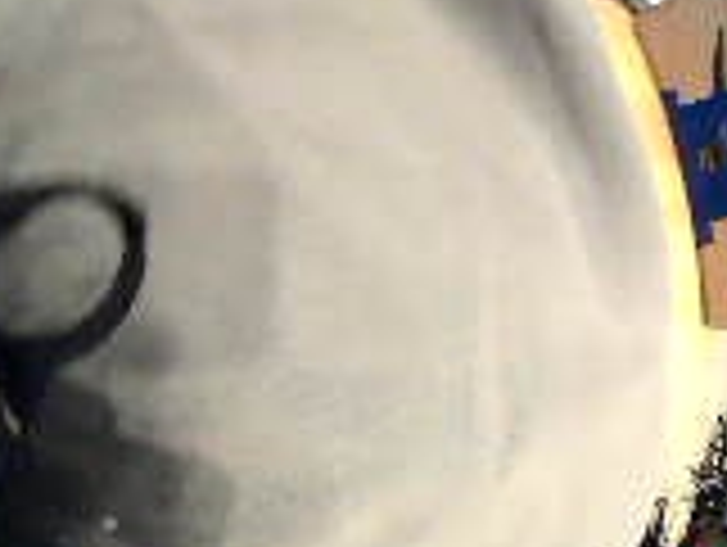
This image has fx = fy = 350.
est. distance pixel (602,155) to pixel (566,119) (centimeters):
3.4
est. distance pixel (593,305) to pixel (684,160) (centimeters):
26.5
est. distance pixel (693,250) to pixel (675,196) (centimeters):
5.6
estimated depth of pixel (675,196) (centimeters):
23.7
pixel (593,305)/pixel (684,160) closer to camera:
pixel (593,305)
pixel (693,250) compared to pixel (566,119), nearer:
pixel (566,119)
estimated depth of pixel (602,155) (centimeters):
16.2
